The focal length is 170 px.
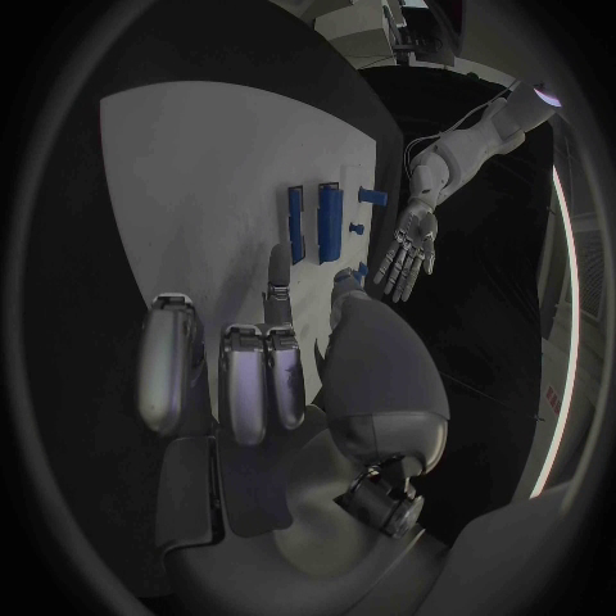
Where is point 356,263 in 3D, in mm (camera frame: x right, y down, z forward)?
(100, -67, 319)

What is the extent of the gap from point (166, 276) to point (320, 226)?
13.9 centimetres

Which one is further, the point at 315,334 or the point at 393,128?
the point at 393,128

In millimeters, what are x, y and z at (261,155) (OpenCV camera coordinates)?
(-33, -92, 110)

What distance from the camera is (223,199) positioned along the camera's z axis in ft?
0.327

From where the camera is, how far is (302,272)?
194mm

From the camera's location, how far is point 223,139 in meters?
0.085

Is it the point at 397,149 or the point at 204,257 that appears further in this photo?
the point at 397,149

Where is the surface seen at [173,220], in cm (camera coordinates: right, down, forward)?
(-7.5, -4.0, 7.8)

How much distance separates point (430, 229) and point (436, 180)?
0.123 metres

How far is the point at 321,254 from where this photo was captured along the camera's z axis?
0.589ft

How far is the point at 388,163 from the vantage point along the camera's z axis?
36.4cm

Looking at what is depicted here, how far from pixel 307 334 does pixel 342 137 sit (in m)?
0.213

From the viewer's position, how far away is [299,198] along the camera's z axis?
137 mm

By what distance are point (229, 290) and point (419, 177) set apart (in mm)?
440

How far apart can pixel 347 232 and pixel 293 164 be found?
5.29 inches

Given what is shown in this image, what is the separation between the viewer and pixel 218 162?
8.8 cm

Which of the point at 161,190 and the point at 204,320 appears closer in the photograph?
the point at 161,190

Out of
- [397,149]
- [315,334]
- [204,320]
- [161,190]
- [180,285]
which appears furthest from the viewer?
[397,149]

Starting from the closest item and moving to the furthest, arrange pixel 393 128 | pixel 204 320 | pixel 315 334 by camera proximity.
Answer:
pixel 204 320, pixel 315 334, pixel 393 128

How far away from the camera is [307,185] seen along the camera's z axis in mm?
142

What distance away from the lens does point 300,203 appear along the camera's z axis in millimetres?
142

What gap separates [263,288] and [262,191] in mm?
66
